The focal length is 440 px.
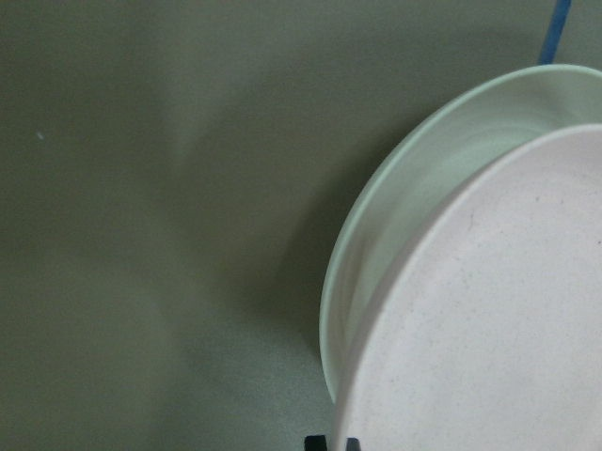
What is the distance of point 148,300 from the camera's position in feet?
0.636

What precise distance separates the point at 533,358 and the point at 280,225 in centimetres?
12.6

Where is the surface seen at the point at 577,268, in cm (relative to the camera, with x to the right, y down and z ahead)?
(12.1, 1.8, 19.2)

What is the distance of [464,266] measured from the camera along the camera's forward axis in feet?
0.558

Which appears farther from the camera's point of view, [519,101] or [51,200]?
[519,101]

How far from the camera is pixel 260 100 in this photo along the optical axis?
18.3cm

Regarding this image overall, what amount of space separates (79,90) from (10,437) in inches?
6.02

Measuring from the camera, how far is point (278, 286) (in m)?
0.214

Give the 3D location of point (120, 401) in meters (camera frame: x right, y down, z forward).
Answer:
(-0.085, 0.081, 0.205)

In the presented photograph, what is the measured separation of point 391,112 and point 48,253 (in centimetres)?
16.0

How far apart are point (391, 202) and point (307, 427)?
140 mm

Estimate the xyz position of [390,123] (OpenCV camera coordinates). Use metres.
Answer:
(0.042, -0.050, 0.207)

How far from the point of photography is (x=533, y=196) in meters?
0.174

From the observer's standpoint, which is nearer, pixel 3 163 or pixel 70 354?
pixel 3 163

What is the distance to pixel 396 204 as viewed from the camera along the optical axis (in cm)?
19.9

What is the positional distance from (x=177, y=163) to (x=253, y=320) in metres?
0.085

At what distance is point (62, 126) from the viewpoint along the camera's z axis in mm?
162

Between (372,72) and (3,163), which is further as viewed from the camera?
(372,72)

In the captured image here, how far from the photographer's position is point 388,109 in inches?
8.05

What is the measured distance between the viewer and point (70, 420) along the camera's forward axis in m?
0.198
